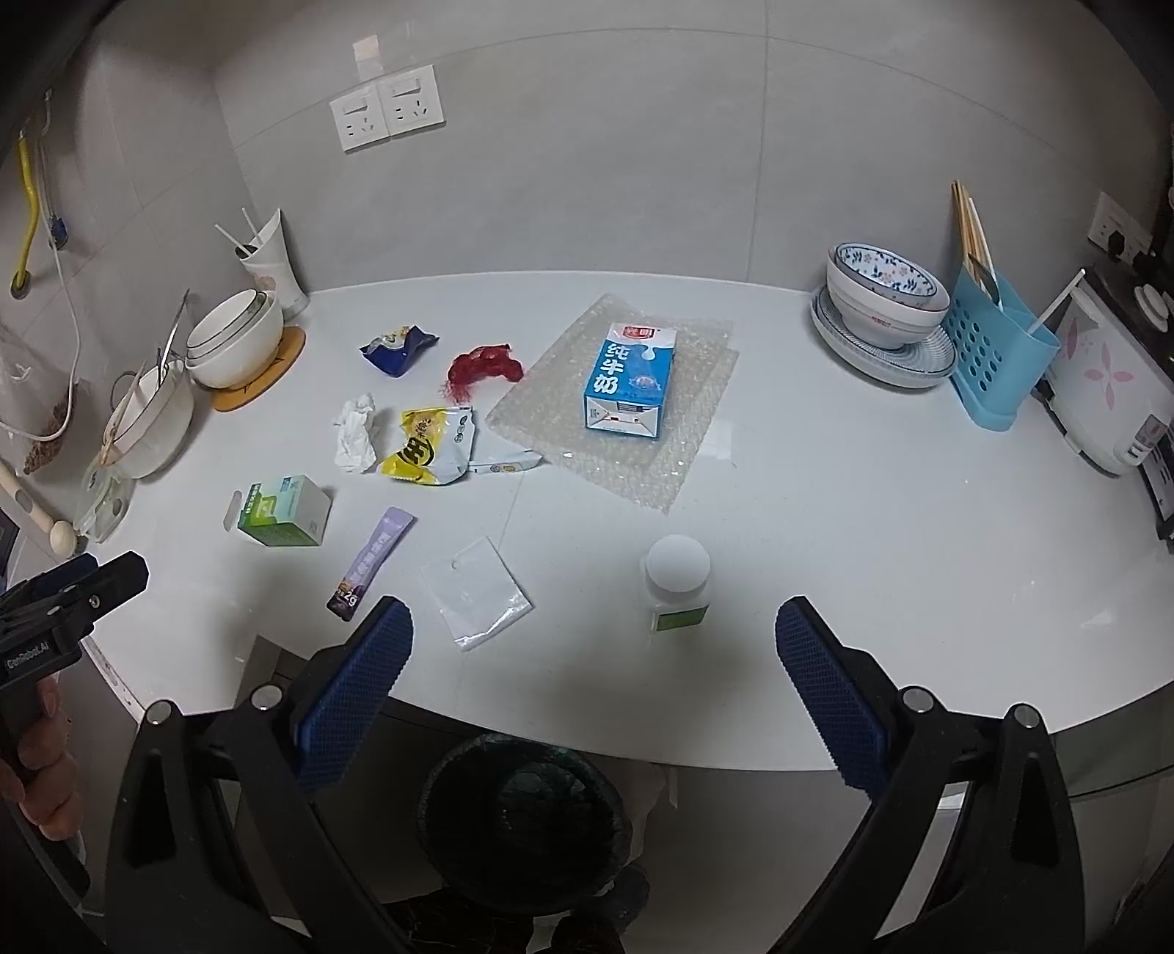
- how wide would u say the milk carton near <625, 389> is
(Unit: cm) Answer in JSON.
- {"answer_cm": 6.4}
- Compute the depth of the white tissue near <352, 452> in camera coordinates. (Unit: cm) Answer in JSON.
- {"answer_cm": 39.3}
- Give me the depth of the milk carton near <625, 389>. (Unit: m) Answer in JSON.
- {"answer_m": 0.359}
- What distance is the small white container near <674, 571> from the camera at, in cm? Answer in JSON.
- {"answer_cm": 24.4}
